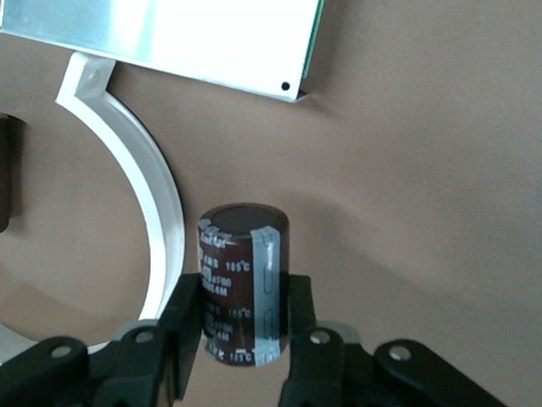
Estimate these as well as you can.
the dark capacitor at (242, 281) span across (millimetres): 27
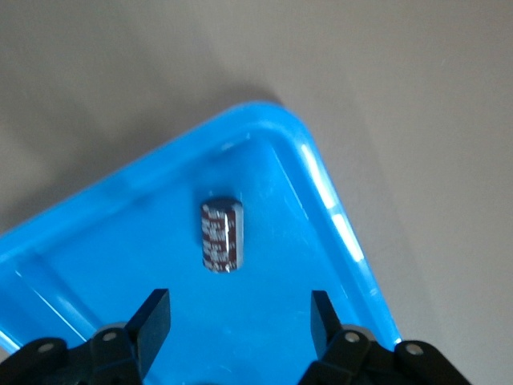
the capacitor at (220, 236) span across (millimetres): 29
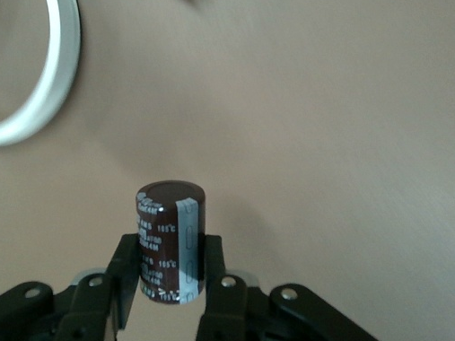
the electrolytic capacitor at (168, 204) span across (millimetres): 25
